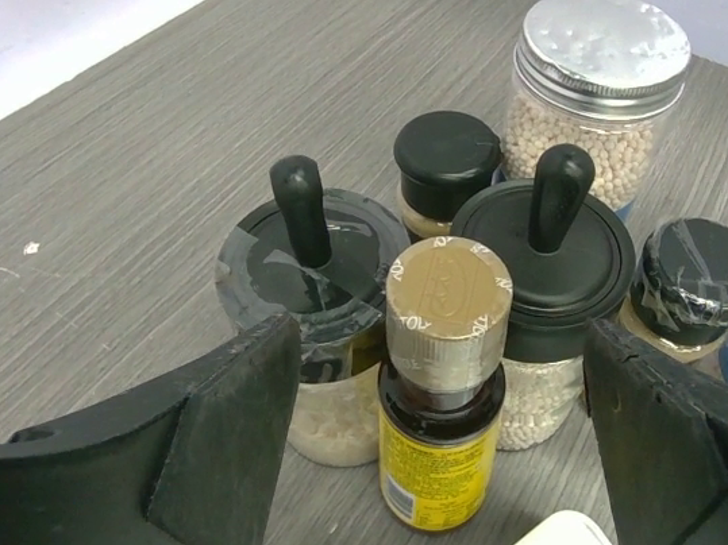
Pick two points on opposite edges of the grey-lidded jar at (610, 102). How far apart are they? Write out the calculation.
Physical span ≈ 5.2 cm
Opposite edges: (514, 70), (663, 120)
Span in the image = sqrt((663 - 514)^2 + (120 - 70)^2) = 157 px
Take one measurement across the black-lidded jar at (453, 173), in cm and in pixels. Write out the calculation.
Physical span ≈ 3.7 cm
Opposite edges: (399, 178), (496, 170)
Span in the image = sqrt((496 - 399)^2 + (178 - 170)^2) = 97 px
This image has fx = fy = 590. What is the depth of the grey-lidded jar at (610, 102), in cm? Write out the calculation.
Depth = focal length * physical span / span in the image = 590 * 5.2 / 157 = 19.5 cm
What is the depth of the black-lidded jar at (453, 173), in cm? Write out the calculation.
Depth = focal length * physical span / span in the image = 590 * 3.7 / 97 = 22.5 cm
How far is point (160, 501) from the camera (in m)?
0.08
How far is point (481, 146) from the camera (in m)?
0.22
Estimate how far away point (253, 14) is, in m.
0.45
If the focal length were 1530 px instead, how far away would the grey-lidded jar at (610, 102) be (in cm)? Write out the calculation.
Depth = focal length * physical span / span in the image = 1530 * 5.2 / 157 = 50.7 cm
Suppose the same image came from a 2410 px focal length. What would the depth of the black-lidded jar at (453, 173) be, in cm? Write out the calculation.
Depth = focal length * physical span / span in the image = 2410 * 3.7 / 97 = 91.9 cm
